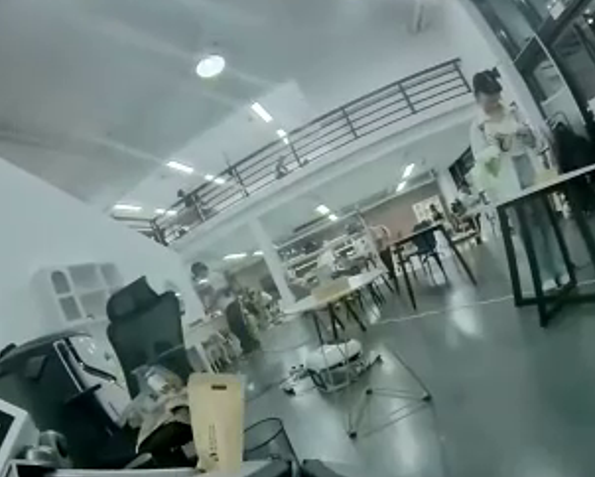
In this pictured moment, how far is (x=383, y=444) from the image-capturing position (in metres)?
1.043

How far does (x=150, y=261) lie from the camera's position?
4393 millimetres

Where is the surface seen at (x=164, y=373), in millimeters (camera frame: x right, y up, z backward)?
(-714, -683, -1377)

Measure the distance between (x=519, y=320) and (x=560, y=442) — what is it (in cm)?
113.8

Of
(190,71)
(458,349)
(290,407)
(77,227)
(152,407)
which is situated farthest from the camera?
(190,71)

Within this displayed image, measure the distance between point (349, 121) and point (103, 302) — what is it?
5771 millimetres

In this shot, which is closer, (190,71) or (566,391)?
(566,391)

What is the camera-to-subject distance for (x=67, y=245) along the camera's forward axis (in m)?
3.062

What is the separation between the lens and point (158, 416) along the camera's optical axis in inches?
41.03

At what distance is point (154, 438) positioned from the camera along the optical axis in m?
0.977

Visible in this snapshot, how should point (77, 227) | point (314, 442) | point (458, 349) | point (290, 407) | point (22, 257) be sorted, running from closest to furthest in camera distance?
point (314, 442) → point (458, 349) → point (290, 407) → point (22, 257) → point (77, 227)

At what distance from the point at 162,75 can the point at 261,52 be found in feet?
6.393

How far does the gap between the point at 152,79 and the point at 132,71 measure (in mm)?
423

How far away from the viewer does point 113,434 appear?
1.211 meters

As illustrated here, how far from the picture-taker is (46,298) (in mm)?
2403

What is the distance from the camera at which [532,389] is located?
3.072 ft

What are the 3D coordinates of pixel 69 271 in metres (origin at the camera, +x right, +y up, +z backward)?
(-2.489, -0.231, -2.821)

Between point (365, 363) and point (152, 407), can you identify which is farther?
point (365, 363)

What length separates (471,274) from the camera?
2.869 meters

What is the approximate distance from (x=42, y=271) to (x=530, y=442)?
3.851m

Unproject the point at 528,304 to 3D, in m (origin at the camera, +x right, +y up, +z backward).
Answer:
(1.609, -0.373, -1.727)

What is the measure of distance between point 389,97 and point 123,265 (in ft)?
19.228
